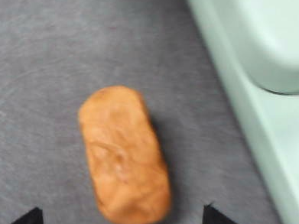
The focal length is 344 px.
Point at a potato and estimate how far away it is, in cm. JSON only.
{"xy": [124, 157], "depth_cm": 20.7}
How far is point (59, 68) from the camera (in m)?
0.28
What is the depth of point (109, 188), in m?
0.20
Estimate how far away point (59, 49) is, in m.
0.29
